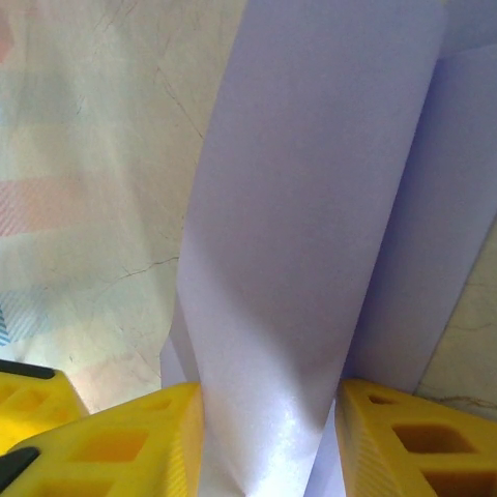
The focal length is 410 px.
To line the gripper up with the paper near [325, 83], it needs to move one centimetre right.
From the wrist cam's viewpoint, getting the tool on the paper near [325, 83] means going up.
